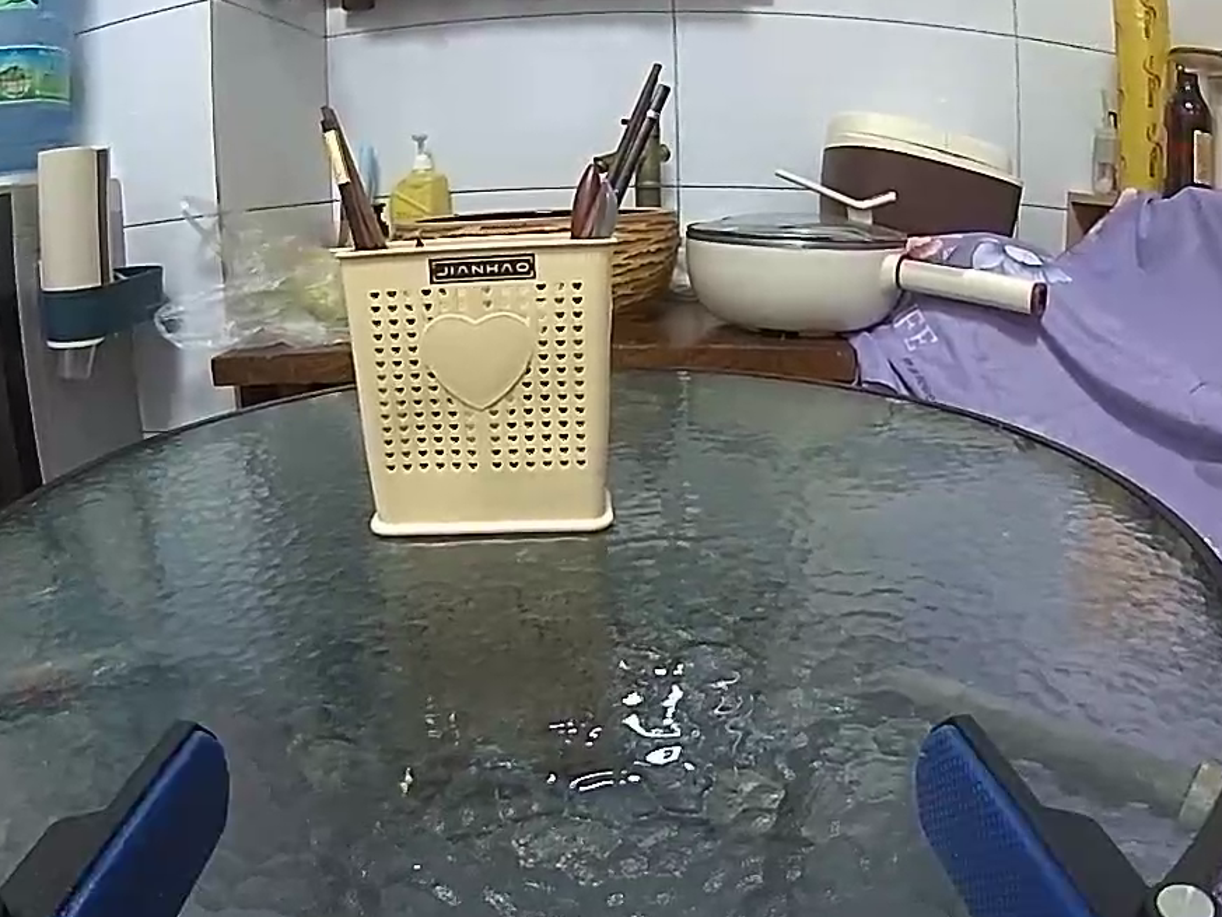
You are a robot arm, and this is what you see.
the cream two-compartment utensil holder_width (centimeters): 13
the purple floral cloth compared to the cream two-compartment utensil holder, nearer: cream two-compartment utensil holder
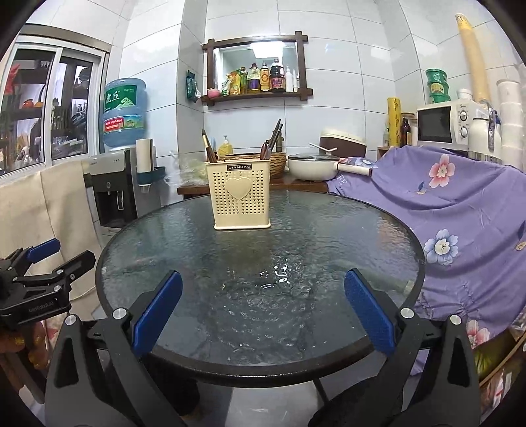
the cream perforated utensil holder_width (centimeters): 13
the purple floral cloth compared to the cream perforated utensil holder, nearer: cream perforated utensil holder
